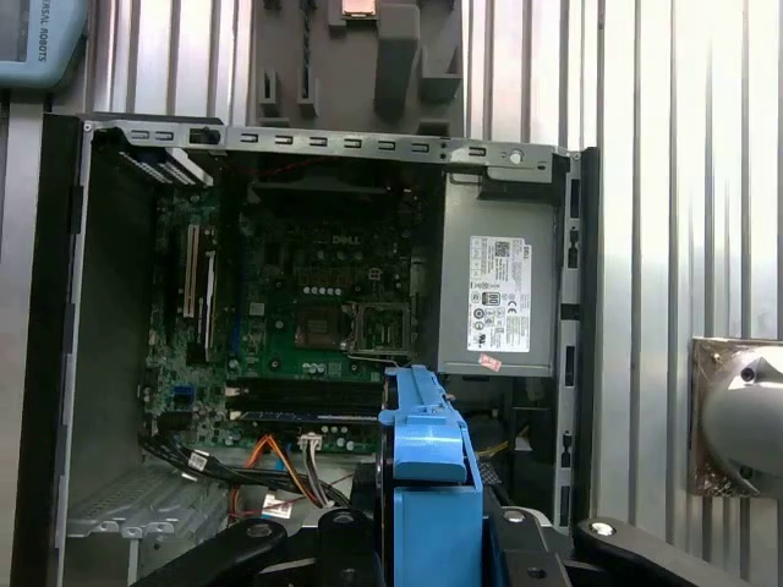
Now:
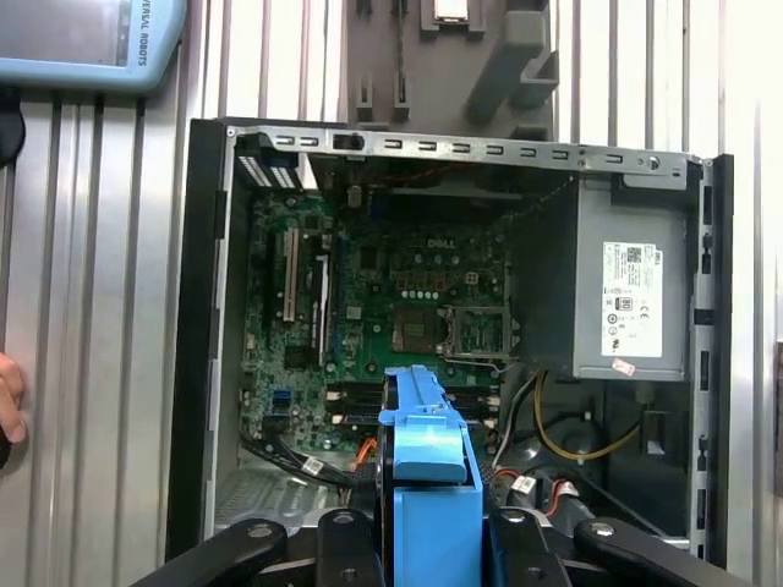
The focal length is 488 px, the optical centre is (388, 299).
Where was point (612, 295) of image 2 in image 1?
[479, 289]
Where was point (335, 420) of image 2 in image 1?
[233, 416]
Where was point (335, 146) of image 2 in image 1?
[192, 140]
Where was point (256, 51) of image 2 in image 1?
[165, 48]
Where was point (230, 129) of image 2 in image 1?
[87, 123]
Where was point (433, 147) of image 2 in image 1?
[290, 141]
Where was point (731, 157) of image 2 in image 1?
[596, 149]
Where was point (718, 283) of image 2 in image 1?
[583, 277]
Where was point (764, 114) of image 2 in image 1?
[679, 109]
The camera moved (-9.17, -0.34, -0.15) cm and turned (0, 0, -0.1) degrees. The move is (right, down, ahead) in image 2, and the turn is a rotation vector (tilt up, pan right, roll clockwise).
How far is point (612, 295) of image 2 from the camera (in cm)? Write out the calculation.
Match in image 1: (479, 289)
Lens distortion: small
With the camera's turn undone = (479, 289) rotated by (0, 0, 0.1) degrees = (479, 289)
Shift in x = 479 - 612 = -133 px
Pixels from centre = 479 - 388 = 91 px
Depth = (focal length × move right - pixels from centre × move ahead) / shift = (488 × (-9.17) - 91 × (-0.15)) / (-133) = (-4474.96 - (-13.65)) / (-133) = -4461.31 / (-133) = 33.5 cm
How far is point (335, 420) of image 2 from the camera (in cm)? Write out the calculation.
Match in image 1: (233, 416)
Lens distortion: small
With the camera's turn undone = (233, 416) rotated by (0, 0, 0.1) degrees = (233, 416)
Shift in x = 233 - 335 = -102 px
Pixels from centre = 233 - 388 = -155 px
Depth = (focal length × move right - pixels from centre × move ahead) / shift = (488 × (-9.17) - (-155) × (-0.15)) / (-102) = (-4474.96 - 23.25) / (-102) = -4498.21 / (-102) = 44.1 cm
